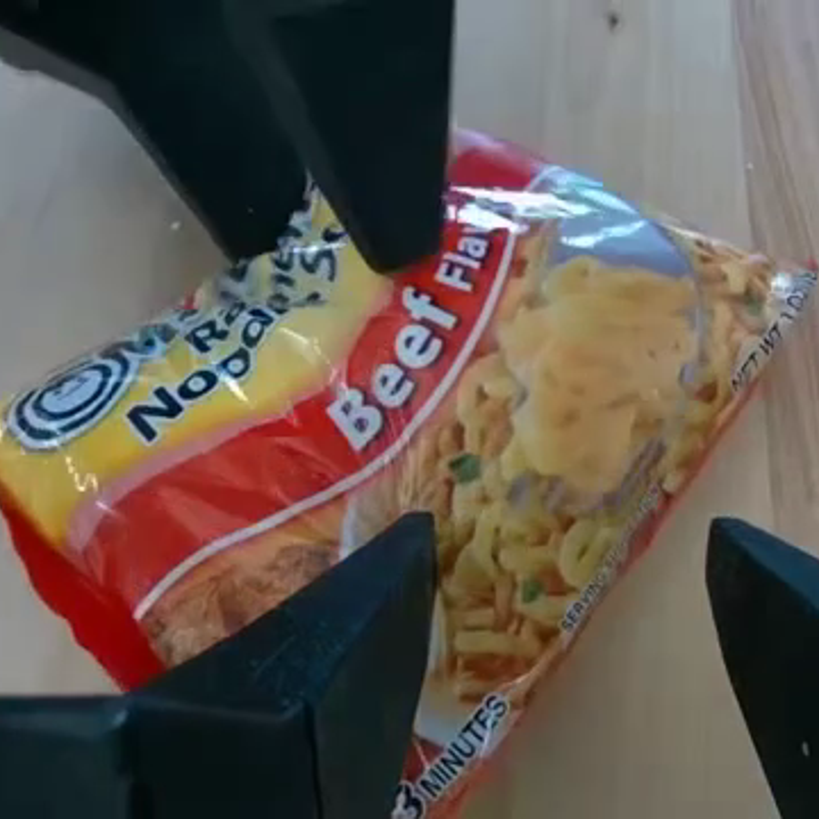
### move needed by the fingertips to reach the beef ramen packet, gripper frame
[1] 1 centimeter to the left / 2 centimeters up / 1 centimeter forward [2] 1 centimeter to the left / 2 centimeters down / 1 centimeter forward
[1] 1 centimeter to the left / 2 centimeters up / 1 centimeter forward

